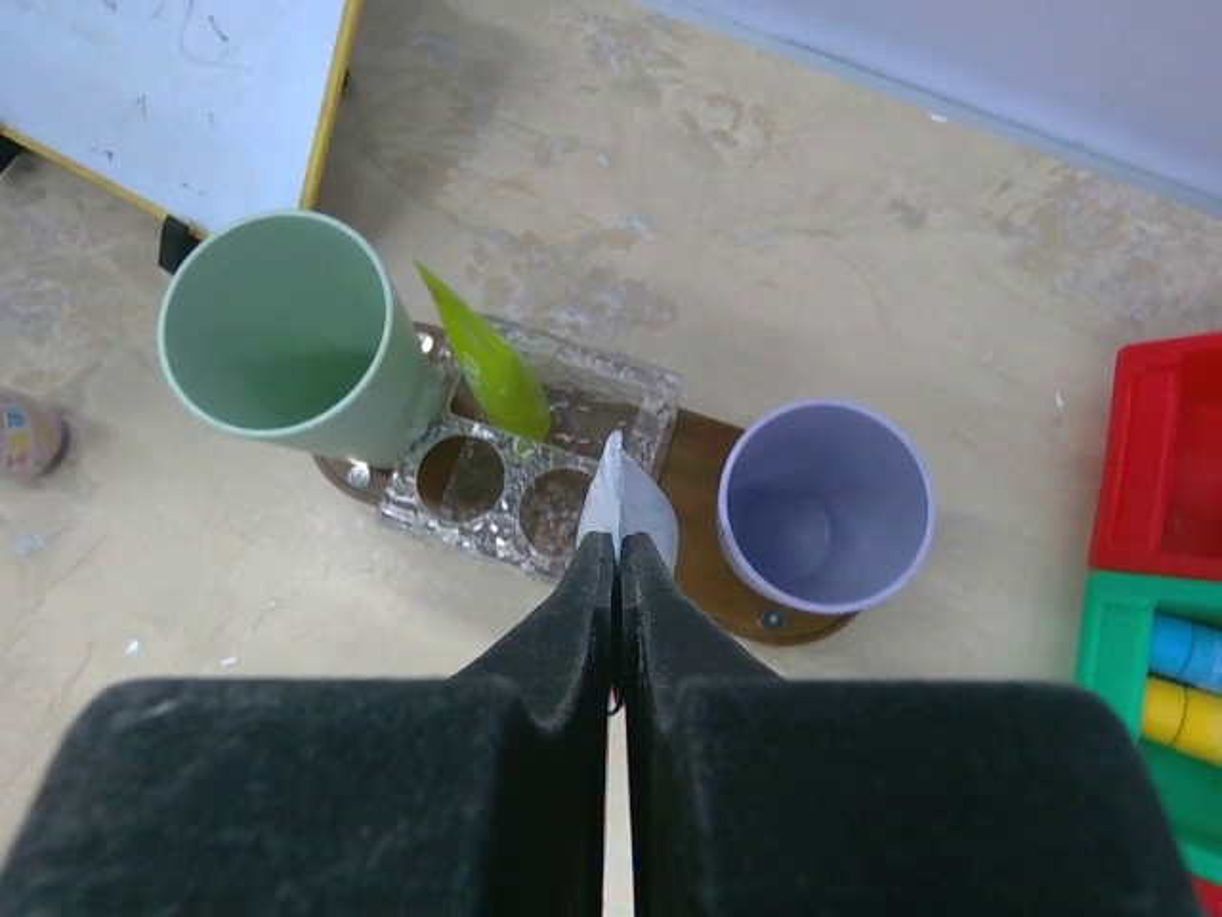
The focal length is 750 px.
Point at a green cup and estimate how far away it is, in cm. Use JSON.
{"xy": [287, 333], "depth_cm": 33.5}
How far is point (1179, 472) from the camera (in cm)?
39.9
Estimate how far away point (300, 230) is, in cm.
28.3
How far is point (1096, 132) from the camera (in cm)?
43.8
